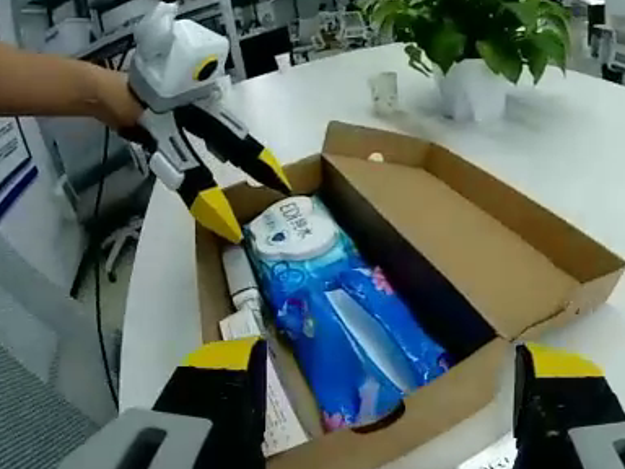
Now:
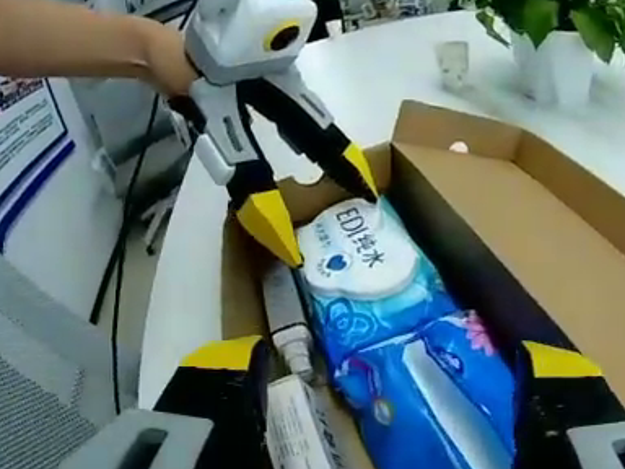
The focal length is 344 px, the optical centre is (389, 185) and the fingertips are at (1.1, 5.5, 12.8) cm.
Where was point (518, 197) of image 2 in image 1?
[425, 193]
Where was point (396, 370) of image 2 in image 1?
[319, 298]
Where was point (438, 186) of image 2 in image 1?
[358, 186]
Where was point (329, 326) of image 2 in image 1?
[273, 279]
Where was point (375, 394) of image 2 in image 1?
[304, 317]
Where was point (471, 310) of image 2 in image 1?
[377, 266]
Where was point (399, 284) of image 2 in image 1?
[323, 247]
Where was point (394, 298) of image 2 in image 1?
[320, 257]
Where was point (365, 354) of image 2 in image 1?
[298, 292]
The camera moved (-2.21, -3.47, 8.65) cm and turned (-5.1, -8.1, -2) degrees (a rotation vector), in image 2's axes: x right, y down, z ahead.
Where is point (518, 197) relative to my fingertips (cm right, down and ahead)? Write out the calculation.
Match in image 1: (425, 193)
Lens distortion: too large to triangulate
Estimated depth ≈ 26.9 cm
Right of the camera ≈ 10.6 cm
Down from the camera ≈ 1.0 cm
From the fingertips = (right, down, depth) - fingertips = (10.6, 1.0, 26.9) - (1.1, 5.5, 12.8) = (9.5, -4.5, 14.1) cm
If I closed now, would that point be between the fingertips? no
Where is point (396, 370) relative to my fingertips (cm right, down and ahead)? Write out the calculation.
Match in image 1: (319, 298)
Lens distortion: too large to triangulate
Estimated depth ≈ 15.2 cm
Right of the camera ≈ 0.4 cm
Down from the camera ≈ 9.1 cm
From the fingertips = (right, down, depth) - fingertips = (0.4, 9.1, 15.2) - (1.1, 5.5, 12.8) = (-0.7, 3.6, 2.4) cm
If I closed now, would that point be between the fingertips? no
